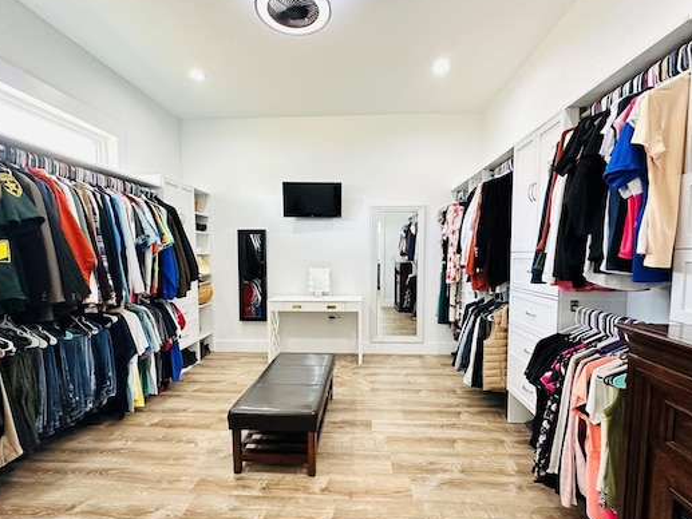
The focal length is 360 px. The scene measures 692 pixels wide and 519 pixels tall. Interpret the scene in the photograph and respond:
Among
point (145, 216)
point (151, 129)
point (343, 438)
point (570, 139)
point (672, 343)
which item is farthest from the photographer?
point (151, 129)

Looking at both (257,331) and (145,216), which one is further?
(257,331)

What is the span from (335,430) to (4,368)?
1.87 meters

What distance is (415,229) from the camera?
422 cm

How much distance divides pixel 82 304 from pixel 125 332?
0.39m

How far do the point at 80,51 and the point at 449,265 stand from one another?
11.9 feet

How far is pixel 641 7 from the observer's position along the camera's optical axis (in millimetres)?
1877

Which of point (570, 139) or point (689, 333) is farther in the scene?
point (570, 139)

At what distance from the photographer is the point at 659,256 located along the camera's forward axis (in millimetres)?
1193

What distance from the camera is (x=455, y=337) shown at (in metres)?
3.97

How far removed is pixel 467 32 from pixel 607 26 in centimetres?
85

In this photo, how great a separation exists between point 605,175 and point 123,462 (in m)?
2.81

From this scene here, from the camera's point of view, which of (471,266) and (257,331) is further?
(257,331)

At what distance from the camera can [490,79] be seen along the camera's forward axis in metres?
3.34

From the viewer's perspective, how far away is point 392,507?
1.65 m

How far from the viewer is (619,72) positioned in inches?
63.4

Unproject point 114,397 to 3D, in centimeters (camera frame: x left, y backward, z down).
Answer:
(166, -249, 100)

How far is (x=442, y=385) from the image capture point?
3226 millimetres

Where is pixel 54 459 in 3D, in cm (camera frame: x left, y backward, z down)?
(173, -203, 119)

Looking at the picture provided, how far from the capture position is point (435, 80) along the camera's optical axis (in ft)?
11.0

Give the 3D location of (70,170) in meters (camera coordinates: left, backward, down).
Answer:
(1.85, -2.42, -0.59)

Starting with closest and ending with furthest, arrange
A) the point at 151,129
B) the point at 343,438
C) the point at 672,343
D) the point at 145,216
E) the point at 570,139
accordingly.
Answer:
the point at 672,343, the point at 570,139, the point at 343,438, the point at 145,216, the point at 151,129

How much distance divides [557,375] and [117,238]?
2.78 meters
